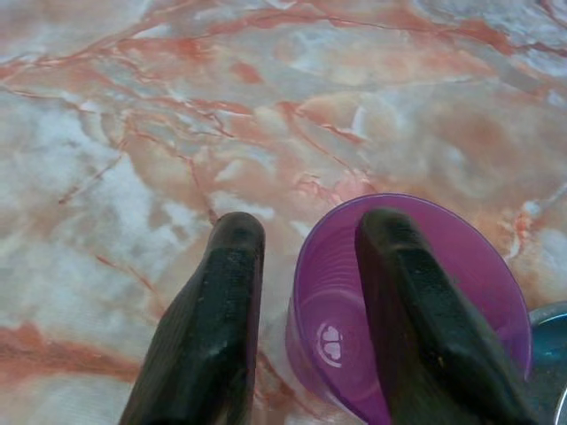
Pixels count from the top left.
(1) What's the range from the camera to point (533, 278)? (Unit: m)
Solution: approximately 0.204 meters
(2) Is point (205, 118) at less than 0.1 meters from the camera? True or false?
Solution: false
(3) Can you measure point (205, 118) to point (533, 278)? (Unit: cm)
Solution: approximately 22.0 centimeters
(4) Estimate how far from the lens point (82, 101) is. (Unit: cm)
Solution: approximately 22.4 centimeters
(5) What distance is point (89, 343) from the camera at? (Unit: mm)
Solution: approximately 156 millimeters
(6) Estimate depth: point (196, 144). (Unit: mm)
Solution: approximately 219 millimeters
